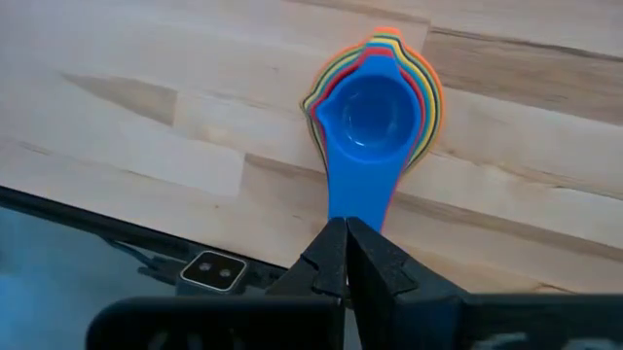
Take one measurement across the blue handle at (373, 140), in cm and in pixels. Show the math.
Physical size ≈ 5.2 cm
Opposite edges: (324, 128), (410, 150)
Size in the image = √((410 − 324)² + (150 − 128)²) = 89 px
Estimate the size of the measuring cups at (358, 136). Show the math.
Physical size ≈ 9.5 cm
Opposite edges: (328, 189), (409, 49)
Size in the image = √((409 − 328)² + (189 − 49)²) = 162 px
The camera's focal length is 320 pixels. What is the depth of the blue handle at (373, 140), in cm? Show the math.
Depth = focal length × physical size / size in the image = 320 × 5.2 / 89 = 18.7 cm
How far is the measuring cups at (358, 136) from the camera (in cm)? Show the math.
Depth = focal length × physical size / size in the image = 320 × 9.5 / 162 = 18.8 cm
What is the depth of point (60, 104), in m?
0.29
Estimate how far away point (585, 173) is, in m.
0.24
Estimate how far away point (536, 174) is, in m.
0.24
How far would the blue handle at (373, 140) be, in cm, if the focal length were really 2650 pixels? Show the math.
Depth = focal length × physical size / size in the image = 2650 × 5.2 / 89 = 154.8 cm
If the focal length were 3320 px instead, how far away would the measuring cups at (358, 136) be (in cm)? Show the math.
Depth = focal length × physical size / size in the image = 3320 × 9.5 / 162 = 194.7 cm
